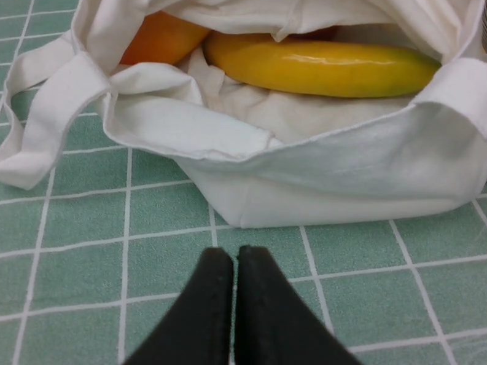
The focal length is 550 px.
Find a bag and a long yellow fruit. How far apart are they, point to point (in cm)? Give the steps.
Bag: at (295, 160), depth ≈ 24.1 cm
Long yellow fruit: at (292, 66), depth ≈ 35.1 cm
Offset in the image plane ≈ 5.9 cm
Depth offset = 35.1 - 24.1 = 11.0 cm
Straight-line distance = √(offset in the image plane² + depth offset²) = √(5.9² + 11.0²) = 12.5 cm
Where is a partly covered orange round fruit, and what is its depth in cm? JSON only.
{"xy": [169, 37], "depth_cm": 35.7}
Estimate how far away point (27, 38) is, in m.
0.48
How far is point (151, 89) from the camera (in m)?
0.30
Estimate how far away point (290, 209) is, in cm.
28.0
